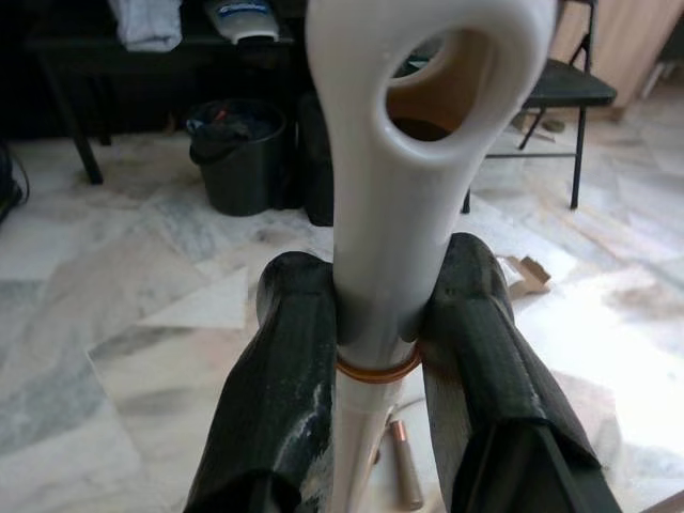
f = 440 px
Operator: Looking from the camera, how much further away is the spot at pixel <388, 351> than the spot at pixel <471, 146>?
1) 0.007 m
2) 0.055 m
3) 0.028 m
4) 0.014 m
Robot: 3
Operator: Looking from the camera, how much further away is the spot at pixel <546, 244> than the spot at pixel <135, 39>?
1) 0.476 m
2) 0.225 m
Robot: 2
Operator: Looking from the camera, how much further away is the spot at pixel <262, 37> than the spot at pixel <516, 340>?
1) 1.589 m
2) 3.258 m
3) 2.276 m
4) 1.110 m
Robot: 4
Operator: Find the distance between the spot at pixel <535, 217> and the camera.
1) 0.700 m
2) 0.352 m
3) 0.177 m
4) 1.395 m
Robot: 4
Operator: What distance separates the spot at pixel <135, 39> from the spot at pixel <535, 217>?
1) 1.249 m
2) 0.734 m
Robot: 1
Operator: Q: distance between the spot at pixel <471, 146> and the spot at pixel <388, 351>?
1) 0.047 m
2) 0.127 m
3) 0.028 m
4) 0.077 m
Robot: 1
